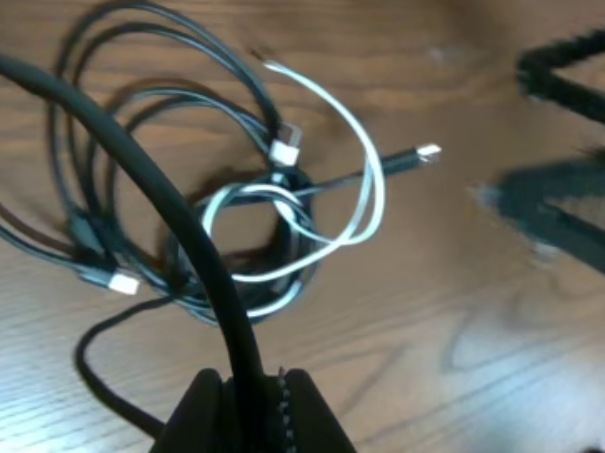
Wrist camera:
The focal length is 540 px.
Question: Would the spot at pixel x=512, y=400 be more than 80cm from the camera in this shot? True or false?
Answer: False.

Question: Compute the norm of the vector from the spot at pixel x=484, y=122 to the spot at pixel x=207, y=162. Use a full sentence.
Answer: The 3D distance between the spot at pixel x=484, y=122 and the spot at pixel x=207, y=162 comes to 28.5cm.

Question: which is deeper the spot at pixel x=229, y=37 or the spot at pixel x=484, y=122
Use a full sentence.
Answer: Of the spot at pixel x=229, y=37 and the spot at pixel x=484, y=122, the camera is farther from the spot at pixel x=484, y=122.

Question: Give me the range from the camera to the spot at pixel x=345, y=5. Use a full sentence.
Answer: The distance between the lens and the spot at pixel x=345, y=5 is 40.1cm.

